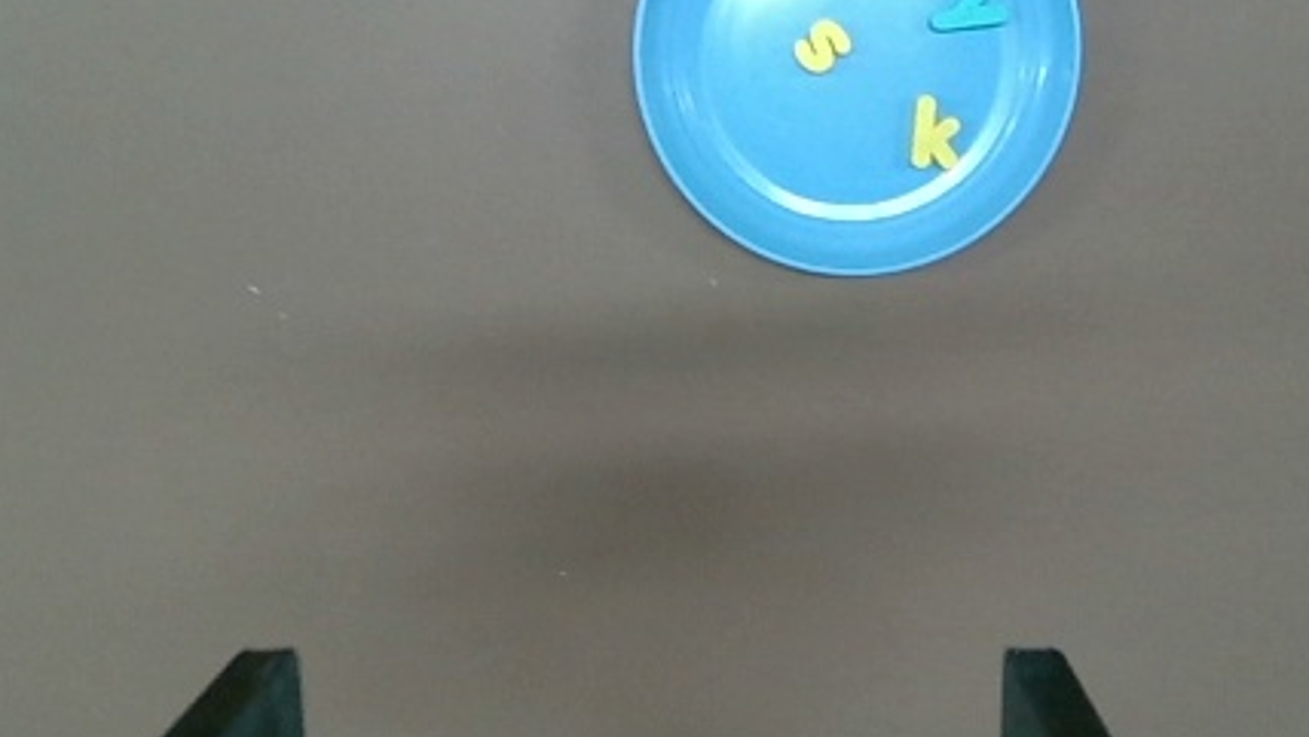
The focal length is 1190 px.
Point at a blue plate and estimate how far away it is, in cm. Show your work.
Position in the image: (860, 22)
Edge pixels: (634, 48), (1078, 48)
Apparent size = 1078 - 634 = 444 px
Physical size ≈ 19.6 cm
Depth = focal length · physical size / apparent size = 1190 · 19.6 / 444 = 52.5 cm
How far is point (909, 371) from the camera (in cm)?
56.6
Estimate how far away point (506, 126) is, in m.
0.549
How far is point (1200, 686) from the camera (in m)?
0.589
